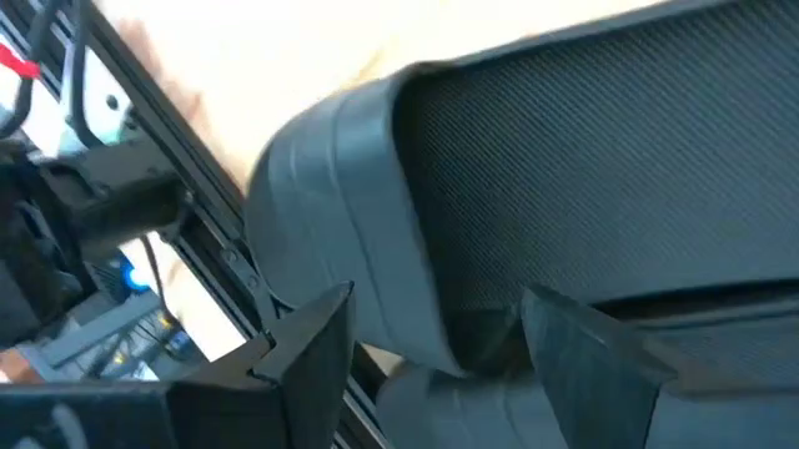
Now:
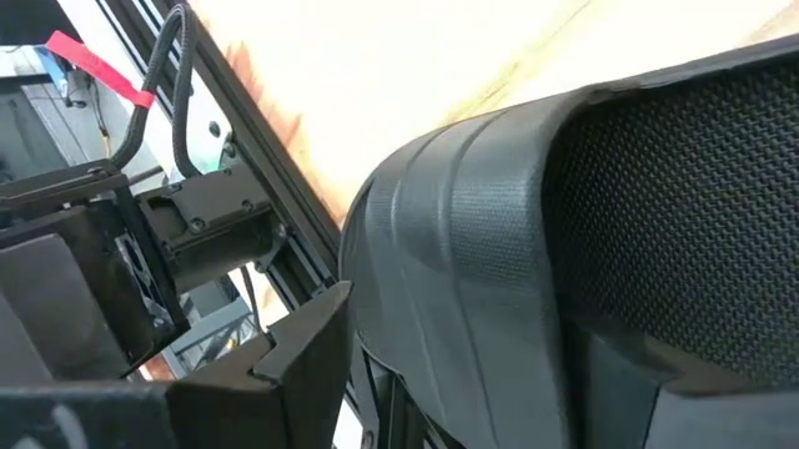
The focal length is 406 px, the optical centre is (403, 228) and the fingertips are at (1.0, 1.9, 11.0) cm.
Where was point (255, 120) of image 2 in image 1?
[155, 95]
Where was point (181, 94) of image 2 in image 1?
[76, 67]
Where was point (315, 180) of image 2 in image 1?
[218, 151]
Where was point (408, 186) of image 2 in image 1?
[302, 141]
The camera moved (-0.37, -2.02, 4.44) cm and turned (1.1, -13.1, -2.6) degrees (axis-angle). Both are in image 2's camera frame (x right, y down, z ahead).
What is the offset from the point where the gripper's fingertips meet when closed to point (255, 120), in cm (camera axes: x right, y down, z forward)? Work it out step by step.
Same point in image 1: (155, 95)
Lens distortion: small, but the shift is too small to rely on once the turn is undone
Depth ≈ 24.0 cm
Right of the camera = (x − centre x) × depth / focal length = (255 − 403) × 24.0 / 406 = -8.7 cm
Down from the camera = (y − centre y) × depth / focal length = (120 − 228) × 24.0 / 406 = -6.4 cm
Offset = (right, down, depth) − fingertips = (-8.7, -6.4, 24.0) − (1.0, 1.9, 11.0) = (-9.7, -8.3, 13.0) cm
Between the fingers? no
